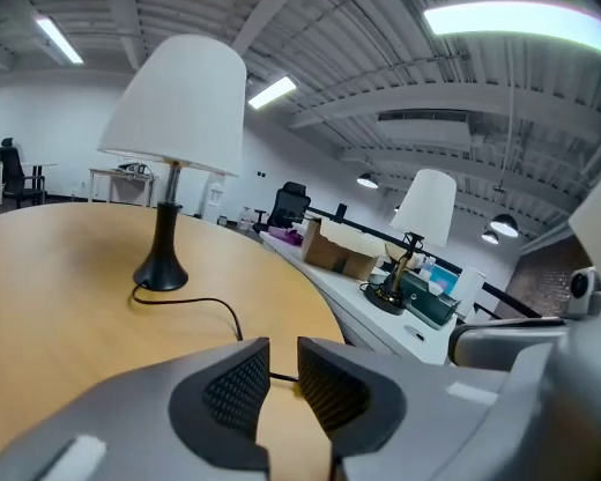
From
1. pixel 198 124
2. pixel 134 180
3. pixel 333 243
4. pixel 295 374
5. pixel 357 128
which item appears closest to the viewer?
pixel 198 124

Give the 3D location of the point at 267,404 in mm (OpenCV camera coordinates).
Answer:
(-30, 168, 134)

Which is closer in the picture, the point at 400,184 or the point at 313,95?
the point at 313,95

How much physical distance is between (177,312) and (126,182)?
4017 millimetres

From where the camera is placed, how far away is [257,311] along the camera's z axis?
11.06 inches

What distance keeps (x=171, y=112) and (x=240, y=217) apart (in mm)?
4043

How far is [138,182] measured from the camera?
2.495 metres

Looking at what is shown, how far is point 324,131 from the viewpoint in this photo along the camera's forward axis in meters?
4.162

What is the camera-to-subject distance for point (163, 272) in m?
0.229

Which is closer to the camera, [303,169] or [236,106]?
[236,106]

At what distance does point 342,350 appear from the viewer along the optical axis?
0.257 feet

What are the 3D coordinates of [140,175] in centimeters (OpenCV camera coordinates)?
(-235.7, -103.7, 191.7)

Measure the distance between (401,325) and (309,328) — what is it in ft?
0.857

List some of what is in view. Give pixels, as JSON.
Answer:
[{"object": "lamp", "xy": [177, 101]}]

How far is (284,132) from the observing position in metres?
3.846

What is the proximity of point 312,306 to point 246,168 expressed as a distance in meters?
3.976

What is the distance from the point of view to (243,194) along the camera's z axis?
3.867m

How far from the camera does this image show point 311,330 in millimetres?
284
